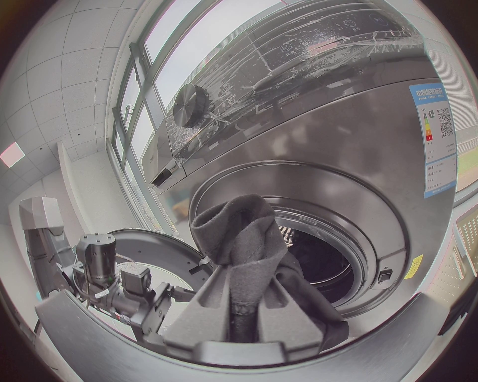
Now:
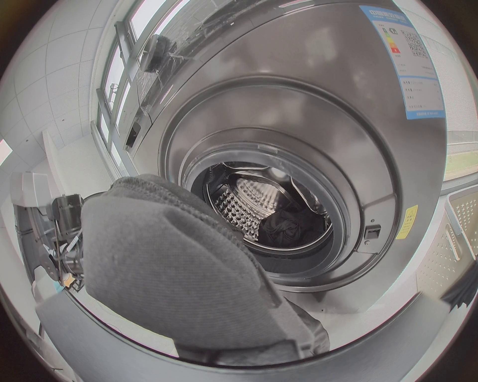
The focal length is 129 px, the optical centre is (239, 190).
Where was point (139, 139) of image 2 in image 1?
[168, 183]
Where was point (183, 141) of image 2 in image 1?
[218, 198]
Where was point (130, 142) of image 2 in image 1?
[156, 182]
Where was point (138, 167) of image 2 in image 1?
[163, 204]
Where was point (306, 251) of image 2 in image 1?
[326, 286]
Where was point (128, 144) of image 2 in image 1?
[154, 183]
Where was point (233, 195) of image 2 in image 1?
hidden
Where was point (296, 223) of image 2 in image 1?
[316, 257]
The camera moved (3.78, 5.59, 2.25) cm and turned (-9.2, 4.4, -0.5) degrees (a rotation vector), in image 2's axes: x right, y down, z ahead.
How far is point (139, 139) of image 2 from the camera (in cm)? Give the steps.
Same point in image 1: (168, 183)
Lens distortion: too large to triangulate
Depth ≈ 22.6 cm
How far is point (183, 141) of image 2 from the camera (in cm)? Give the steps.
Same point in image 1: (218, 198)
Lens distortion: too large to triangulate
Depth ≈ 18.7 cm
